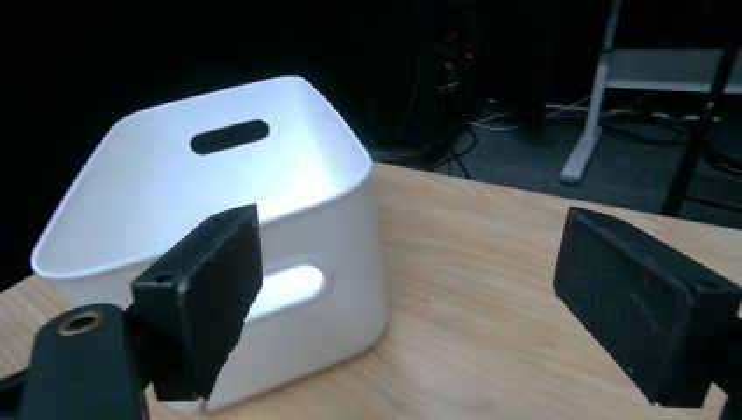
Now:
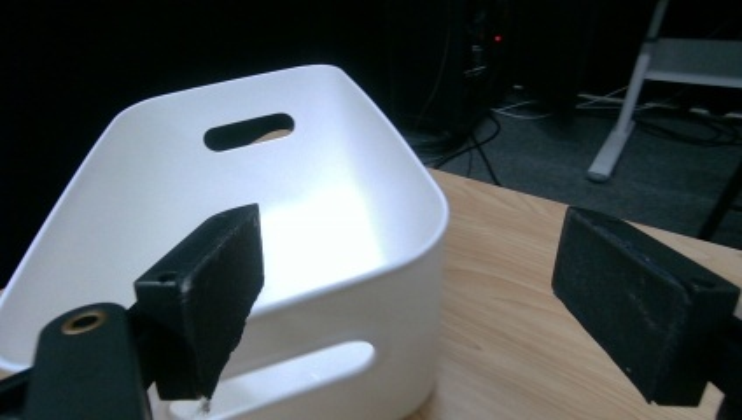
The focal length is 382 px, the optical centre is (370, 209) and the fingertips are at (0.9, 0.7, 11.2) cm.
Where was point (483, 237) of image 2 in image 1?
[437, 217]
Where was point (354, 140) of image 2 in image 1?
[318, 138]
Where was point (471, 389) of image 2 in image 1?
[419, 331]
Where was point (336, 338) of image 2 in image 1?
[289, 262]
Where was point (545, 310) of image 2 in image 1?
[486, 270]
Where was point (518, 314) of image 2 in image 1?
[464, 274]
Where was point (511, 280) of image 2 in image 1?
[459, 249]
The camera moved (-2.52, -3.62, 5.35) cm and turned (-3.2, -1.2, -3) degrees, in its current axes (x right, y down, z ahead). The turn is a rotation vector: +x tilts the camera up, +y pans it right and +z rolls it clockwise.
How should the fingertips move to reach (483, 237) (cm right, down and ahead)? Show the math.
Same point in image 1: (437, 217)
Lens distortion: small
Corrected for the turn = (437, 217) rotated by (3.2, 1.2, 3) degrees = (445, 199)
Disparity in x = 445 - 483 = -38 px
Pixels from centre = 445 - 370 = 75 px
Depth = (focal length · move right - pixels from centre · move ahead) / disparity = (382 · (-2.52) - 75 · 5.35) / (-38) = (-962.64 - 401.25) / (-38) = -1363.89 / (-38) = 35.9 cm
Right of the camera = (x - centre x) · depth / focal length = (483 - 370) · 35.9 / 382 = 10.6 cm
Down from the camera = (y - centre y) · depth / focal length = (237 - 209) · 35.9 / 382 = 2.6 cm
Offset = (right, down, depth) - fingertips = (10.6, 2.6, 35.9) - (0.9, 0.7, 11.2) = (9.7, 1.9, 24.7) cm
Between the fingers? no
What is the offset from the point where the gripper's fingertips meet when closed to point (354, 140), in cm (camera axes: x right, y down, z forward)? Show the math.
Same point in image 1: (318, 138)
Lens distortion: small
Corrected for the turn = (318, 138) rotated by (3.2, 1.2, 3) degrees = (330, 113)
Disparity in y = 113 - 140 = -27 px
Pixels from centre = 113 - 209 = -96 px
Depth = (focal length · move down - pixels from centre · move ahead) / disparity = (382 · (-3.62) - (-96) · 5.35) / (-27) = (-1382.84 - (-513.6)) / (-27) = -869.24 / (-27) = 32.2 cm
Right of the camera = (x - centre x) · depth / focal length = (354 - 370) · 32.2 / 382 = -1.3 cm
Down from the camera = (y - centre y) · depth / focal length = (140 - 209) · 32.2 / 382 = -5.8 cm
Offset = (right, down, depth) - fingertips = (-1.3, -5.8, 32.2) - (0.9, 0.7, 11.2) = (-2.2, -6.5, 21.0) cm
Between the fingers? no
